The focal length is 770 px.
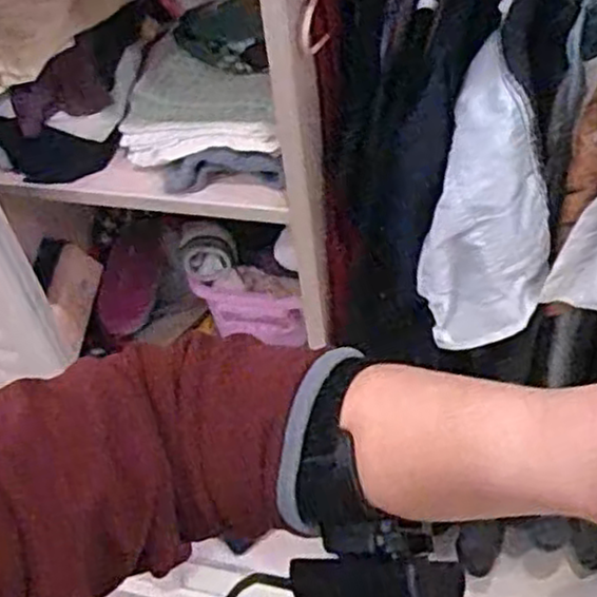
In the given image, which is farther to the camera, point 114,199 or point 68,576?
point 114,199

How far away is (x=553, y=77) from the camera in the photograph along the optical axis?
649mm

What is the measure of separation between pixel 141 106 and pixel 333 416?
52.9cm

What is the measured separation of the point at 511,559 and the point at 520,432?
1128 millimetres

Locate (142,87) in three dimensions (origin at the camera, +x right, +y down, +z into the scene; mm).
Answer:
(-158, -215, 753)

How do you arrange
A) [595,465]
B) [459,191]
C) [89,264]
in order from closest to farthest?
[595,465], [459,191], [89,264]

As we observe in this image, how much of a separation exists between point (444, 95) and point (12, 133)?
17.49 inches

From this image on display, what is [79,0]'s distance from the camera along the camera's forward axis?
78.3 centimetres

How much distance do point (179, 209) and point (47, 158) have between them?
0.561 feet

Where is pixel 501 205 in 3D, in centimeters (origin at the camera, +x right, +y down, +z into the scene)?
(16.5, -7.7, 61.9)

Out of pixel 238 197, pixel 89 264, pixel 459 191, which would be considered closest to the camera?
pixel 459 191

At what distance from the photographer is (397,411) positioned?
287 millimetres

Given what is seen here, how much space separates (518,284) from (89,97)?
443mm

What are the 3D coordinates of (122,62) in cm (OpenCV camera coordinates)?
(-17.9, -24.1, 75.5)

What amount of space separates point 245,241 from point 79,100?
31.5cm

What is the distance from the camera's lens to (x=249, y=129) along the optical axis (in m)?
0.703

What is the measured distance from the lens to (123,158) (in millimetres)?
768

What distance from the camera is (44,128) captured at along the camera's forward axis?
2.470 ft

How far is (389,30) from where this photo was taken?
614mm

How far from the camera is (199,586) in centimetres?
136.5

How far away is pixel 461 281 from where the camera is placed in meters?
0.682

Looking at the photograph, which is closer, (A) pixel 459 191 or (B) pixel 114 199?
(A) pixel 459 191

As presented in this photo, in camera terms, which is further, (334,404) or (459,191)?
(459,191)
